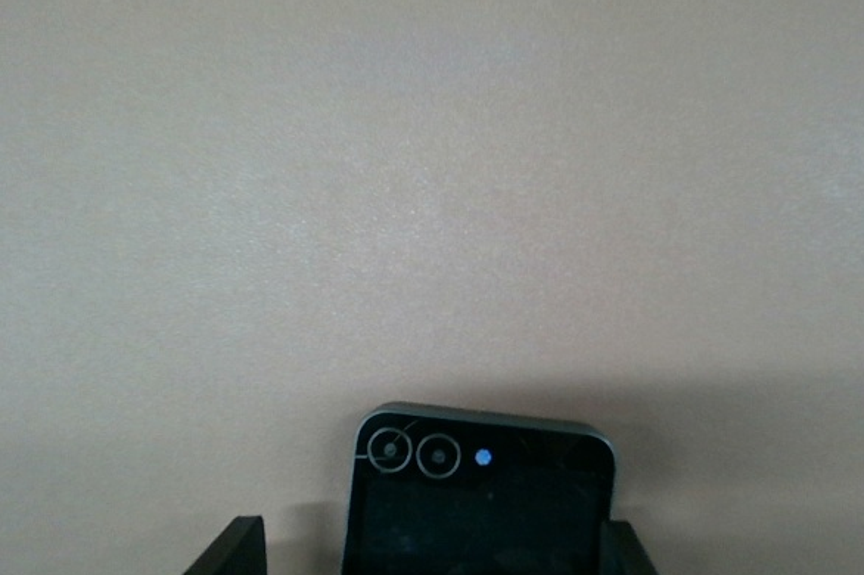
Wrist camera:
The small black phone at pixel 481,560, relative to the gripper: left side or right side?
right
